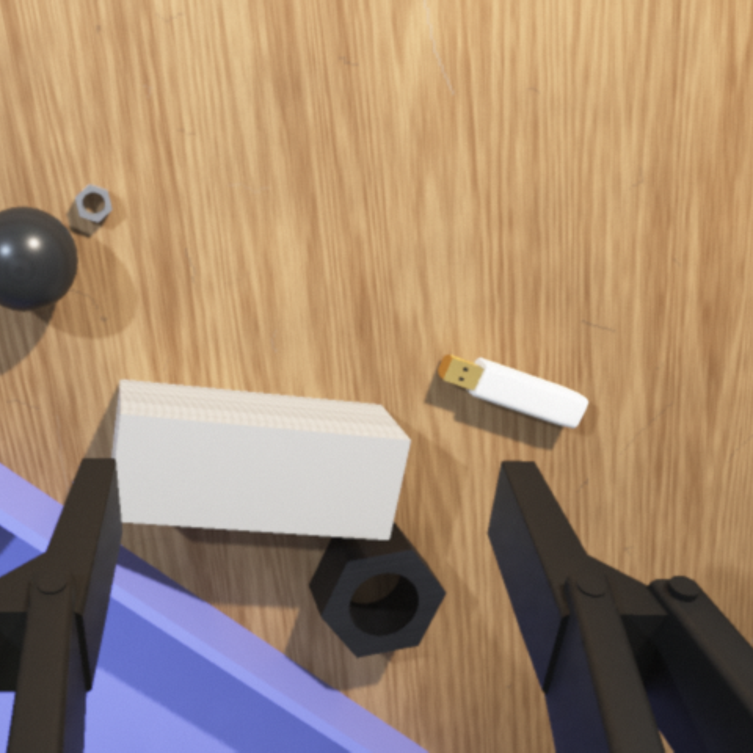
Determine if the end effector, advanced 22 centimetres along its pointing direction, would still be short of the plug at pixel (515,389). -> No.
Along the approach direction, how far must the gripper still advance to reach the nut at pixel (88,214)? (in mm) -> 105 millimetres.
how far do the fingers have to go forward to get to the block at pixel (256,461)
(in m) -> 0.069 metres.
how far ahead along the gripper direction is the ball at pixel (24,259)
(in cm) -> 7.7 centimetres.
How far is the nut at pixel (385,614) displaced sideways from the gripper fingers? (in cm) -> Right: 3.6 centimetres.
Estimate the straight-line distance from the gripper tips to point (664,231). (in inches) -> 7.3 inches.
